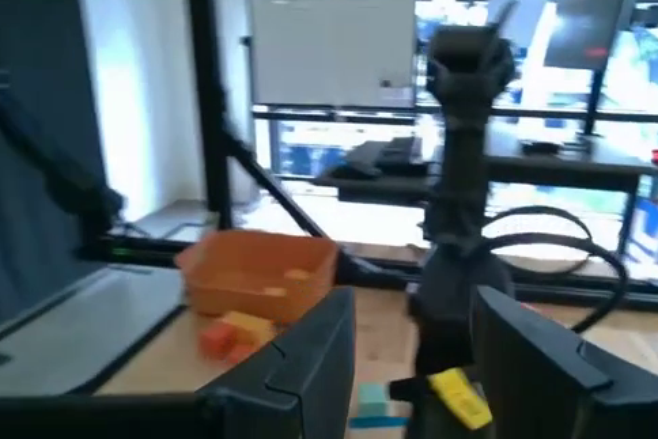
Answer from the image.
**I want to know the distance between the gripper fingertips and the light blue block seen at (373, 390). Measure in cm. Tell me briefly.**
It measures 35.5 cm.

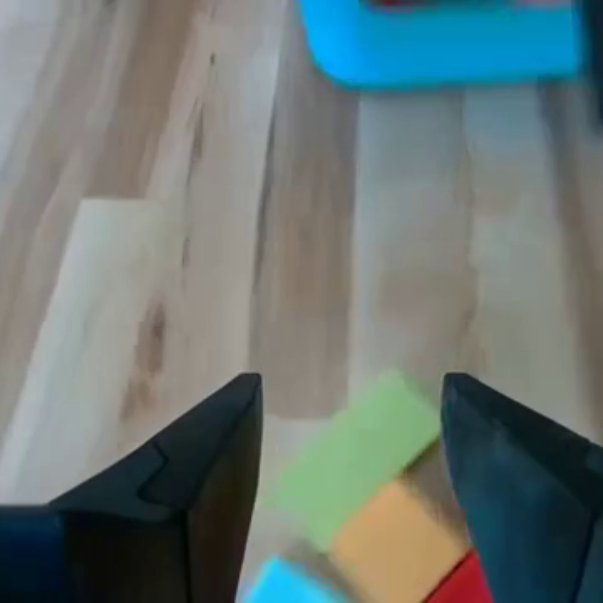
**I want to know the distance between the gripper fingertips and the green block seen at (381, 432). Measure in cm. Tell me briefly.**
It measures 8.2 cm.

